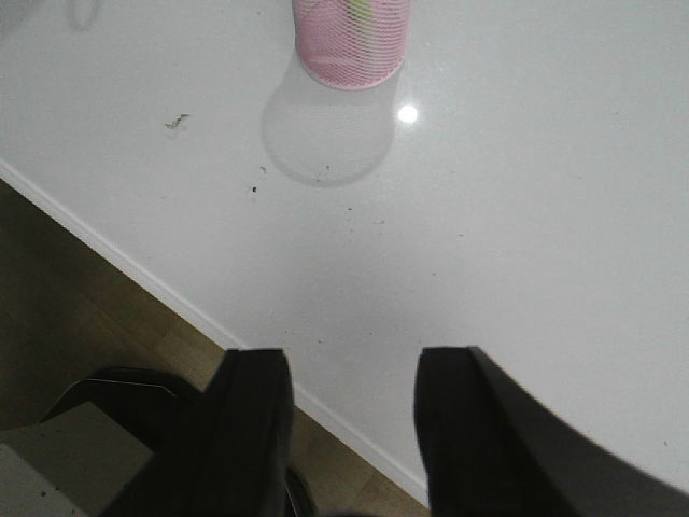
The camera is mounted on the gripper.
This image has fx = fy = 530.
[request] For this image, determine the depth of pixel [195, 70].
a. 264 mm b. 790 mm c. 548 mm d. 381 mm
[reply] d
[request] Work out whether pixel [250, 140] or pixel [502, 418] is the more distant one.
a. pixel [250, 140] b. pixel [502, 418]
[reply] a
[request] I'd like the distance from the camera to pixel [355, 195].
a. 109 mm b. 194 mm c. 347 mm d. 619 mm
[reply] c
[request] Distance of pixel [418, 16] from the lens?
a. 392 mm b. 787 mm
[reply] a
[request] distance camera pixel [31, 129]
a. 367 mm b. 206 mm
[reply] a
